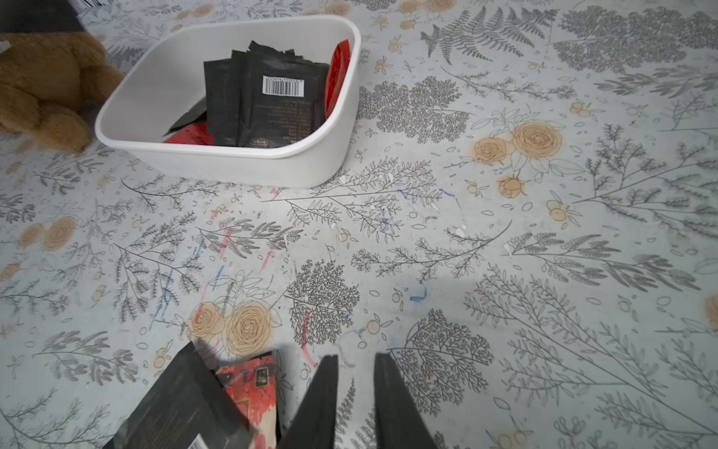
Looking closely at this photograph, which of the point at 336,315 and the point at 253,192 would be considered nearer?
the point at 336,315

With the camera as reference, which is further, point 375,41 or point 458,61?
point 375,41

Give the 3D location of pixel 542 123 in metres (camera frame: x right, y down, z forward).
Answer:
(0.173, -0.088, 0.233)

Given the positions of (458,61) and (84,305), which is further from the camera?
(458,61)

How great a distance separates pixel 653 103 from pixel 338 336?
0.332 metres

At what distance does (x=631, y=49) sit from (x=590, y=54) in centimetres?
3.7

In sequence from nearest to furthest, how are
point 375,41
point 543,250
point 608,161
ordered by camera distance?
1. point 543,250
2. point 608,161
3. point 375,41

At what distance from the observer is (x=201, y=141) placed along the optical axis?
0.795ft

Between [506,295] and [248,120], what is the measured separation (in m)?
0.242

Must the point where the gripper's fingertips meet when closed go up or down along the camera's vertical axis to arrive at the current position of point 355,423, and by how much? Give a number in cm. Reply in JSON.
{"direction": "down", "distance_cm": 6.9}

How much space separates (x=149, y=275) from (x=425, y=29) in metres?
0.402

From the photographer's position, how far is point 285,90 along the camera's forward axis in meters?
0.224

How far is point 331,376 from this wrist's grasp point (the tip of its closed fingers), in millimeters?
15

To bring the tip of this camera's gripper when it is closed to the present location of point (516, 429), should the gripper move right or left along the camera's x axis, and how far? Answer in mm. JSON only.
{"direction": "right", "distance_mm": 94}

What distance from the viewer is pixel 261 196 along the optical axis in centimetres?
25.1

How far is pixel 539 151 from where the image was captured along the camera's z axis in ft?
0.727

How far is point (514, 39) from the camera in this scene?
285mm

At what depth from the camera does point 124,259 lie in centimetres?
24.7

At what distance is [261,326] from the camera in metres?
0.198

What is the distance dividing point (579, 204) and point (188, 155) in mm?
318

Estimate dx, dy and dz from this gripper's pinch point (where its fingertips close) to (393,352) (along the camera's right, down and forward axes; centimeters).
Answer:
(2.6, 3.2, 8.0)

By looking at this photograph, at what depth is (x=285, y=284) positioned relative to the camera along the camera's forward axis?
209 mm

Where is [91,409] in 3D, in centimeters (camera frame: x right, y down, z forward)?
(-20.2, 13.2, 19.2)

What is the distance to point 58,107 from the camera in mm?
314

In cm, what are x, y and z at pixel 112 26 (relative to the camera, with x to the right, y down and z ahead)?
(-47.3, -35.9, 48.7)

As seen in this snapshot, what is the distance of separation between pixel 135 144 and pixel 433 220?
258mm

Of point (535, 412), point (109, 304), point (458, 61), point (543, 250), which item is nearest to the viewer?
point (535, 412)
